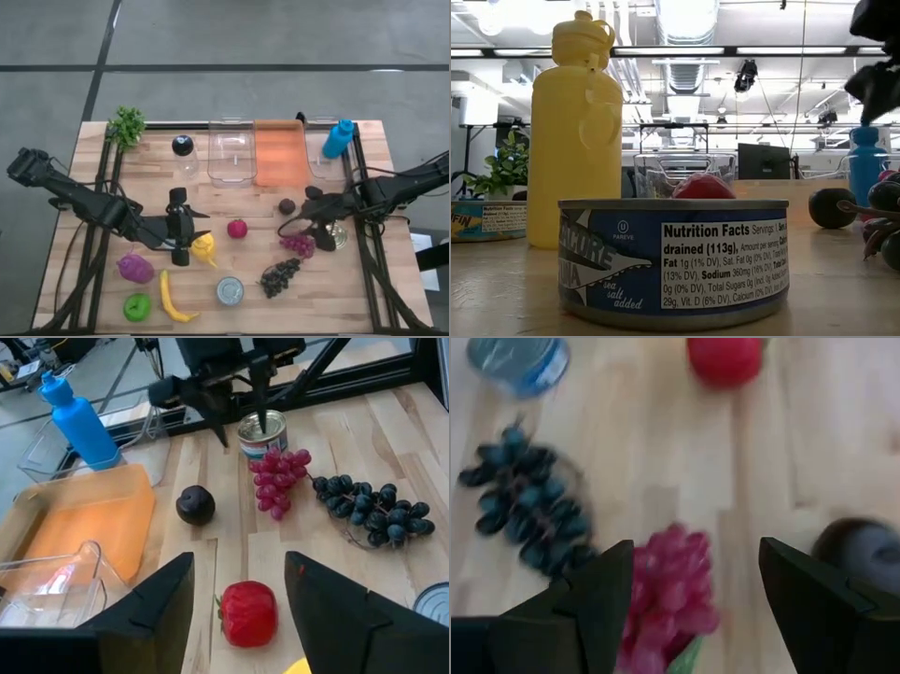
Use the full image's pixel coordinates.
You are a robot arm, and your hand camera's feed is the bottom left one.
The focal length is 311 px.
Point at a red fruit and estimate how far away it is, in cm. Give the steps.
Position in the image: (249, 614)
Endpoints: (248, 580), (248, 647)
Size in the image = 647 - 580 = 67 px
Actual size ~ 6.6 cm
Distance from the camera = focal length * actual size / size in the image = 311 * 6.6 / 67 = 30.6 cm
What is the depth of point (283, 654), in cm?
32.3
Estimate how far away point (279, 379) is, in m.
0.669
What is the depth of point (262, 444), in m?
0.505
